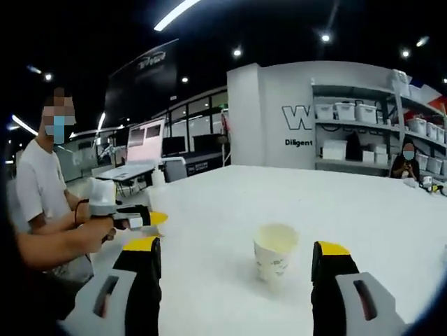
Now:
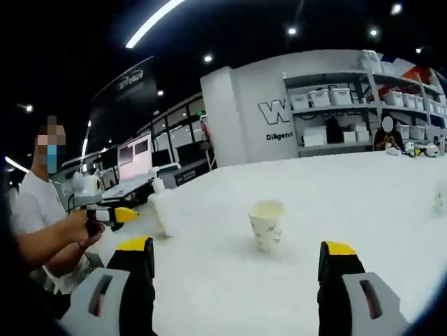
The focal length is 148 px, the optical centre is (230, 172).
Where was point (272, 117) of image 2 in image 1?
[295, 123]
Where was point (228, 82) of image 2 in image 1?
[255, 80]
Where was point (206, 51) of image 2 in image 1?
[235, 45]
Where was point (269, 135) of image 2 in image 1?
[289, 140]
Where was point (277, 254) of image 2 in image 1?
[278, 287]
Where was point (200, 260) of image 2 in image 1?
[187, 274]
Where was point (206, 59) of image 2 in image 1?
[235, 53]
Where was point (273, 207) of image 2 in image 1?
[285, 235]
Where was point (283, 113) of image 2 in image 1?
[306, 120]
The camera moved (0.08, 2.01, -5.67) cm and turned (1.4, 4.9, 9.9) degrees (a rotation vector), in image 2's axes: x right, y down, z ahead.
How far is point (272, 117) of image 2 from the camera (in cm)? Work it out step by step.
Same point in image 1: (295, 123)
Lens distortion: too large to triangulate
Estimated depth ~ 281.5 cm
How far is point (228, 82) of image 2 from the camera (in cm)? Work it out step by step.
Same point in image 1: (255, 80)
Lens distortion: too large to triangulate
Estimated depth ~ 267.4 cm
